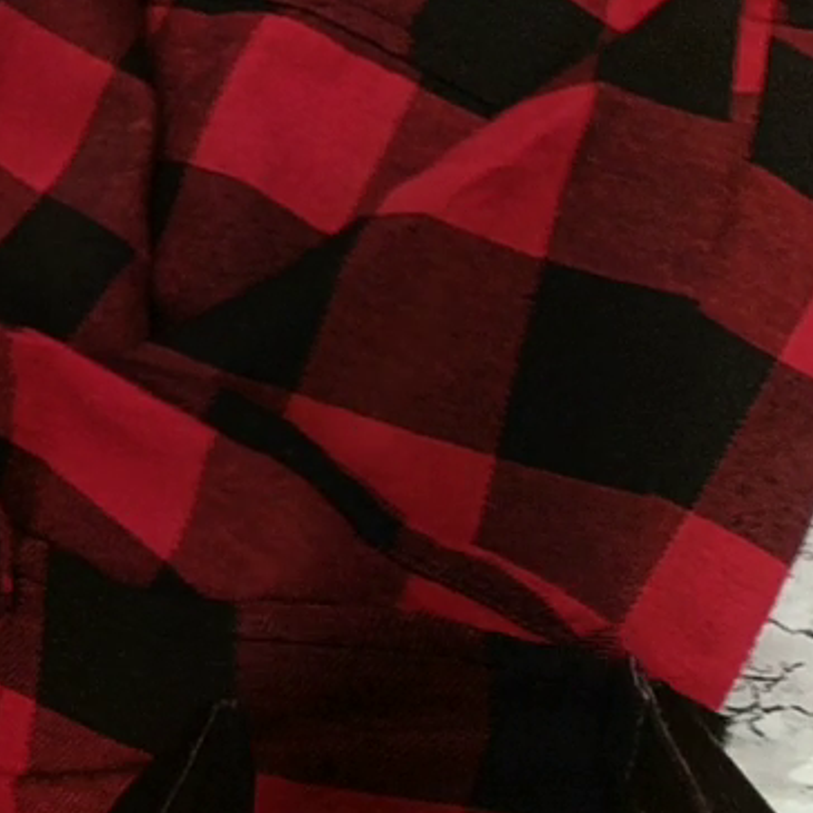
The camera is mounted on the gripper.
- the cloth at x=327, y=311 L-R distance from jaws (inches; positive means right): -0.6
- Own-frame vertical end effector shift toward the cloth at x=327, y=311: up
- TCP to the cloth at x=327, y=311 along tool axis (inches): 2.6
